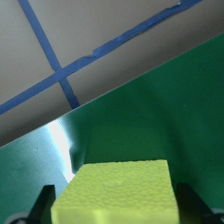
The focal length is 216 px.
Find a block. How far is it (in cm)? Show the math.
Position in the image: (119, 191)
Edges: (63, 191), (173, 191)
Size in the image = 173 − 63 = 110 px
True size ≈ 6.1 cm
Depth = focal length × true size ÷ size in the image = 216 × 6.1 ÷ 110 = 12.0 cm
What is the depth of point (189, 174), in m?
0.15
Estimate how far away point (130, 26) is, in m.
0.21
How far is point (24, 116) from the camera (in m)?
0.25
